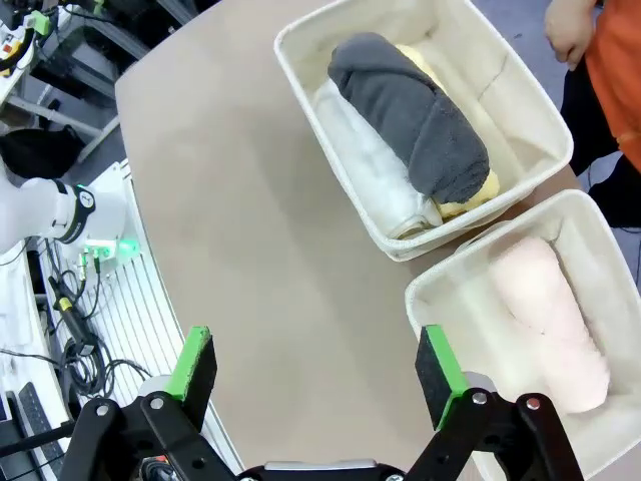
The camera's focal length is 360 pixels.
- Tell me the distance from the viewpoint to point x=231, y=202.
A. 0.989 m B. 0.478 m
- B.
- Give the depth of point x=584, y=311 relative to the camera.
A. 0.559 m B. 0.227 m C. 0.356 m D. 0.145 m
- C.
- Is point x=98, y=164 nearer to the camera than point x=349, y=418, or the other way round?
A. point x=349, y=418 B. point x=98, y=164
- A.
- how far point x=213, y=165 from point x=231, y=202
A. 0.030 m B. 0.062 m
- B.
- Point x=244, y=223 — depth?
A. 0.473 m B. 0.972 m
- A.
